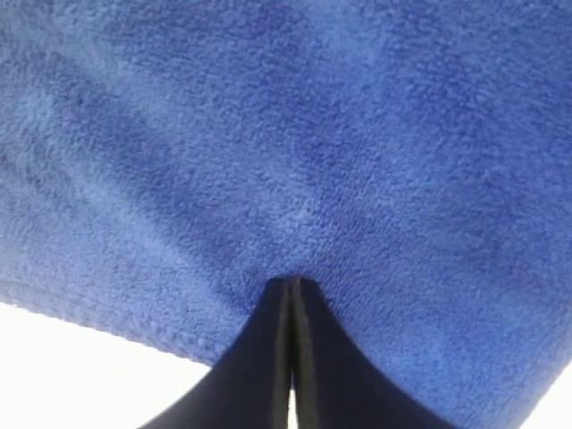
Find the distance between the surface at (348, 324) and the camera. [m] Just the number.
0.118
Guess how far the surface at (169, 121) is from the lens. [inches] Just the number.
4.0
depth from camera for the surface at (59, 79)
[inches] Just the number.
3.9
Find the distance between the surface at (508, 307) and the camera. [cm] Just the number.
11.3
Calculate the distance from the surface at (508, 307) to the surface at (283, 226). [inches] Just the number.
2.4
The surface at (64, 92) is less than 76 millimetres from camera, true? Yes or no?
no
